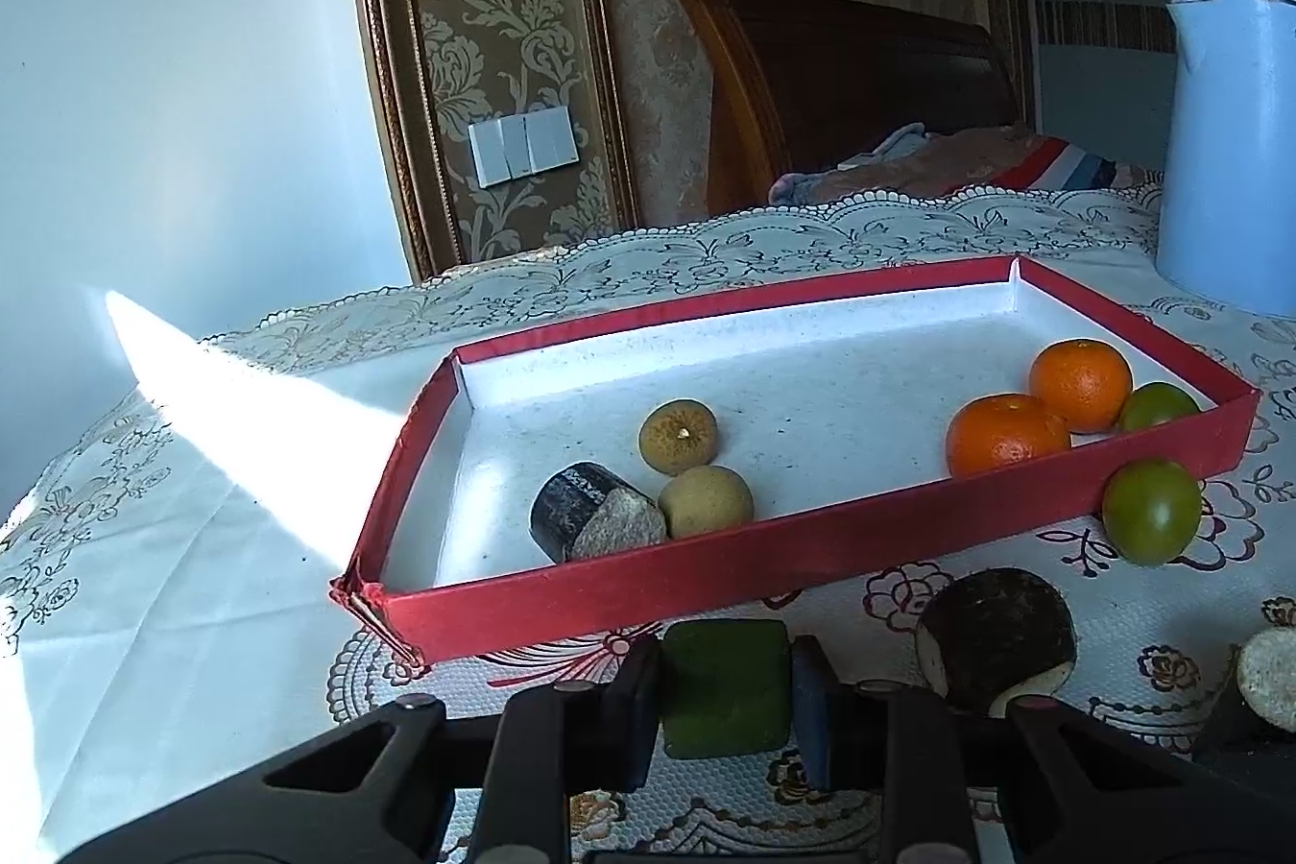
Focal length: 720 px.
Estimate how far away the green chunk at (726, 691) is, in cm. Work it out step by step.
Actual size ≈ 2.9 cm
Endpoints: (726, 619), (726, 756)
Size in the image = 756 − 619 = 137 px
Depth = focal length × actual size ÷ size in the image = 720 × 2.9 ÷ 137 = 15.2 cm
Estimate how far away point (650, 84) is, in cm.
109.2
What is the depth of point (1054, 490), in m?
0.209
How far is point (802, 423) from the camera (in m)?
0.297
